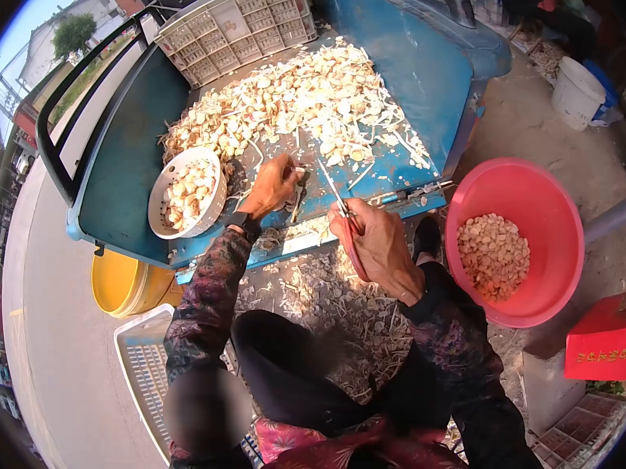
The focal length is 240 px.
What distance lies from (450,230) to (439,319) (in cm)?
23.2

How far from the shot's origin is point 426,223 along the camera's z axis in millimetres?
729

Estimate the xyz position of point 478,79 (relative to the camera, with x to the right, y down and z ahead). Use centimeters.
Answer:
(18.9, -17.7, 18.4)

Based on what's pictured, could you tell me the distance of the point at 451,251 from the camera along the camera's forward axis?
0.401m

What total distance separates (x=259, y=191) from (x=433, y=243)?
579mm

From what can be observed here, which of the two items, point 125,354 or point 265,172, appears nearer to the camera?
point 265,172

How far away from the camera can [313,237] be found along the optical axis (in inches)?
17.15

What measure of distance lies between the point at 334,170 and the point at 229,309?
31.4 centimetres

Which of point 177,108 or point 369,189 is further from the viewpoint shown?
point 177,108

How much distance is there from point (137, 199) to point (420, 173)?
57.7cm

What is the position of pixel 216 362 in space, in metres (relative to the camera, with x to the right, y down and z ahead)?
(-0.117, 0.156, 0.246)

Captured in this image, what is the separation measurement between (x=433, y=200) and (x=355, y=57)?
381mm

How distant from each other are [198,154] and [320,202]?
317mm

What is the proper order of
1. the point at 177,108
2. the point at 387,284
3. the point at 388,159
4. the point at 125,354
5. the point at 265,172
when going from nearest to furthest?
the point at 387,284 → the point at 265,172 → the point at 388,159 → the point at 125,354 → the point at 177,108

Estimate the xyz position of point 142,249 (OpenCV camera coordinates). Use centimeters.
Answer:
(-35.7, 3.5, 41.2)

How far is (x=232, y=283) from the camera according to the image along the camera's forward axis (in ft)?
1.042

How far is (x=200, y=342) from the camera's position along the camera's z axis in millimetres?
236

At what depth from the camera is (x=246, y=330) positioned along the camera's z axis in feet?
1.134

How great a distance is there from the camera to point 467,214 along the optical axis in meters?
0.633

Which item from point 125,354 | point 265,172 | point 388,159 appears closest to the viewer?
point 265,172

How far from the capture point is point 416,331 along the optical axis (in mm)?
283

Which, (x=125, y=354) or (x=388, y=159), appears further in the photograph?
(x=125, y=354)

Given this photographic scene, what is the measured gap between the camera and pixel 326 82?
1.615 ft
